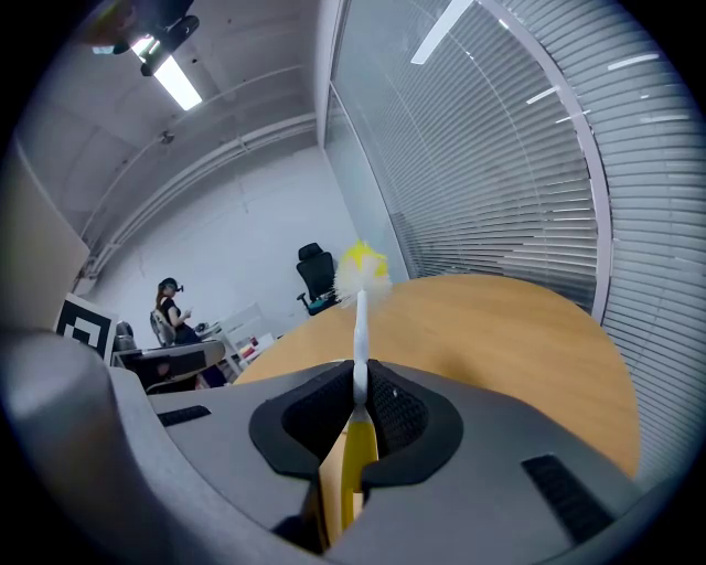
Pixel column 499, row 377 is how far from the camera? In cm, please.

about 20.4 centimetres

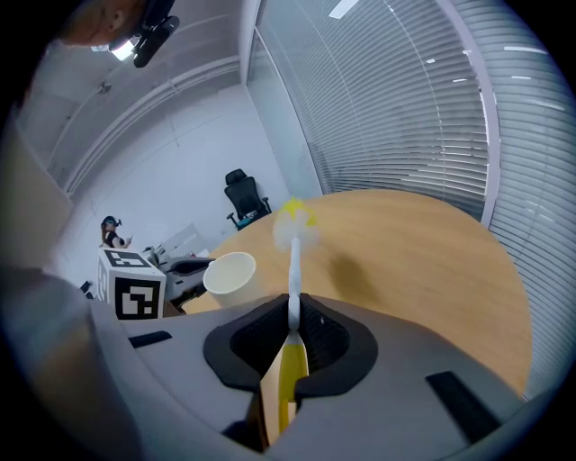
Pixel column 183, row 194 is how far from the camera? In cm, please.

about 187.6 centimetres

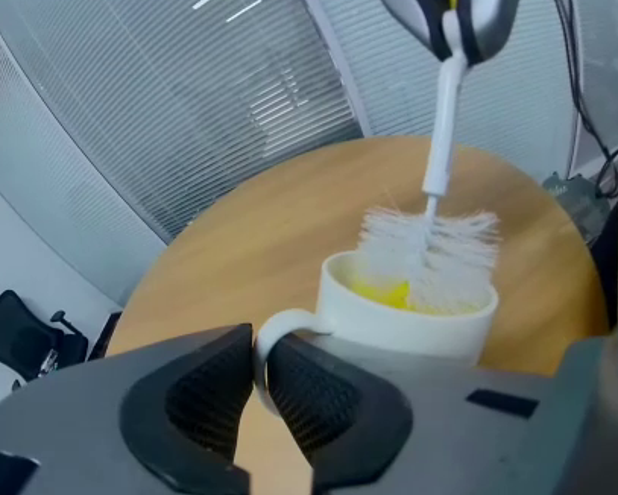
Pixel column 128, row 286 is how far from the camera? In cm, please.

about 135.6 centimetres

